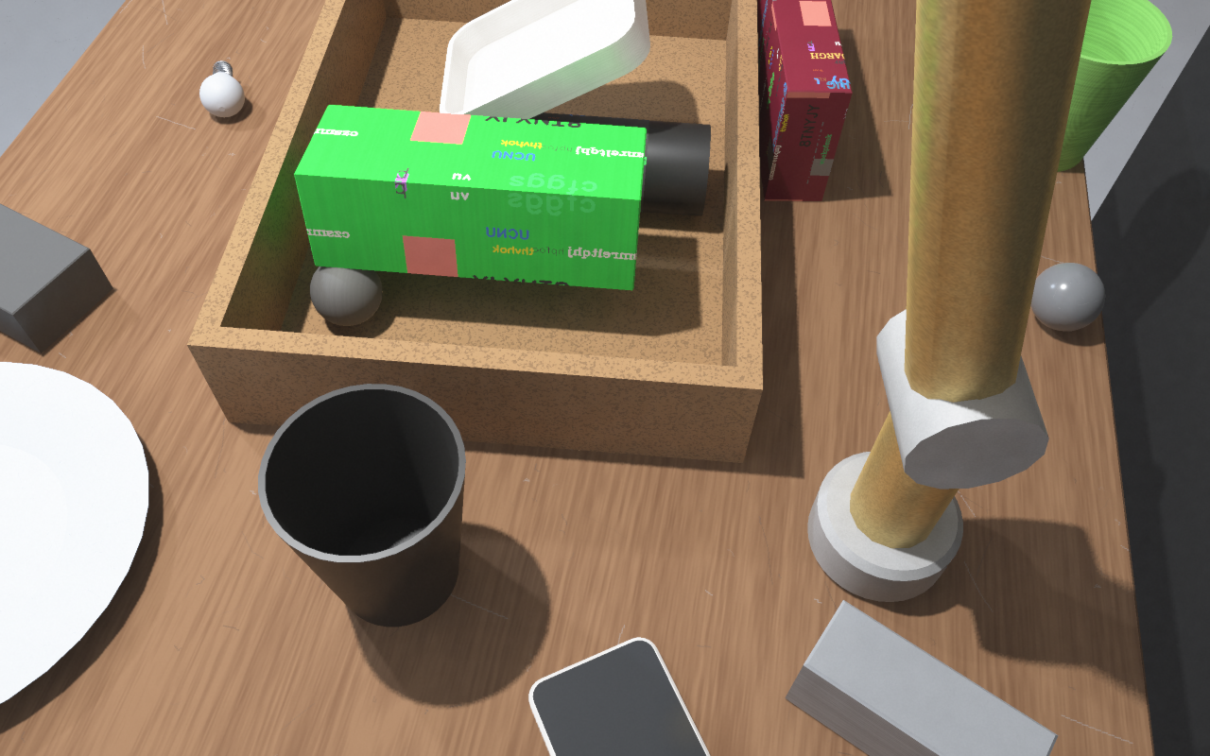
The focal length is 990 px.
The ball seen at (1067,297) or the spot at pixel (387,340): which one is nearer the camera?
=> The spot at pixel (387,340).
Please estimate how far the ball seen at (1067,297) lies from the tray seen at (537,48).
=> 37.1 cm.
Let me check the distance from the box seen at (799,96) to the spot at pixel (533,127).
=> 16.9 cm.
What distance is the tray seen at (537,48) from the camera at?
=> 65.7 cm.
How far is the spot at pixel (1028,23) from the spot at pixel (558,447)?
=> 37.2 cm.
